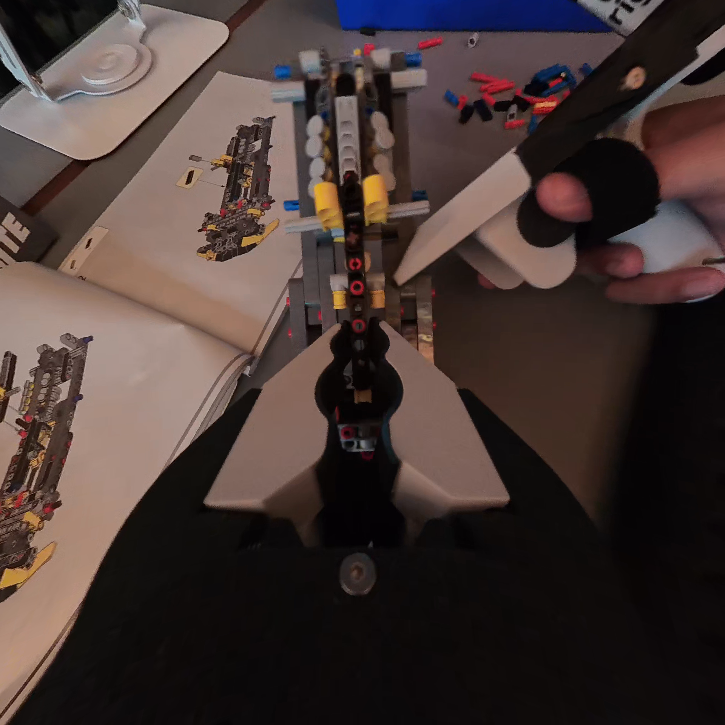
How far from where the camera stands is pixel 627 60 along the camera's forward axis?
9.7 centimetres

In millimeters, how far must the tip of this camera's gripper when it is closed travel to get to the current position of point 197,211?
201

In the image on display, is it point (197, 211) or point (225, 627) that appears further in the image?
point (197, 211)

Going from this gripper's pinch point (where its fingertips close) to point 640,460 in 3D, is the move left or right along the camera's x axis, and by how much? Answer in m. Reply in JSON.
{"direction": "right", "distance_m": 0.143}

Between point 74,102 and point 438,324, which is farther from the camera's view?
point 74,102

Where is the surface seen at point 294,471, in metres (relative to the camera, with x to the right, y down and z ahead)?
(-0.016, 0.025, 0.070)

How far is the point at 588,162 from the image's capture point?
0.11m

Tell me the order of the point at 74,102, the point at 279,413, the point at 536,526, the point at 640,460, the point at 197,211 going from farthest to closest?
the point at 74,102, the point at 197,211, the point at 640,460, the point at 279,413, the point at 536,526

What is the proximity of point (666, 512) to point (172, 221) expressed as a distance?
1.204ft

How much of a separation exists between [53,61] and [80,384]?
0.42m

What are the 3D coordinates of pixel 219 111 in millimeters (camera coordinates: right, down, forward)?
(-136, -240, 291)

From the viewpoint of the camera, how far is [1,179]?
0.29 meters

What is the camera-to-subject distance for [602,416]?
177 millimetres

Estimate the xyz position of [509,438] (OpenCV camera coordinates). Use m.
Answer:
(0.039, 0.020, 0.080)

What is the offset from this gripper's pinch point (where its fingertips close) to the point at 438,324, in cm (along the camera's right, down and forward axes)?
(5.1, -1.1, 5.1)

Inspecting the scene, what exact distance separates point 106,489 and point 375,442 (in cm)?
17.0

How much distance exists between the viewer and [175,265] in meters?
0.23

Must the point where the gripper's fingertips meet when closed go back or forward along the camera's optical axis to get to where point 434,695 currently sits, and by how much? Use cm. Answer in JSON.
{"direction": "back", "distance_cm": 11.4}

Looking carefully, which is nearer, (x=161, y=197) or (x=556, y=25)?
(x=161, y=197)

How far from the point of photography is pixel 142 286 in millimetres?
229

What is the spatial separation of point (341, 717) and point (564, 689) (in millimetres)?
28

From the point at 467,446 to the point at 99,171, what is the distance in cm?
39.1

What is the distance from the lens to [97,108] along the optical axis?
30.6 cm

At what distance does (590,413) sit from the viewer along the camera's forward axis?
17.8 centimetres

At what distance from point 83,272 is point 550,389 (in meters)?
0.35

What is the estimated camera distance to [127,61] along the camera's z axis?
1.036ft

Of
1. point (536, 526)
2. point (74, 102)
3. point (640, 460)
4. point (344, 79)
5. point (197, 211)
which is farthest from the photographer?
point (74, 102)
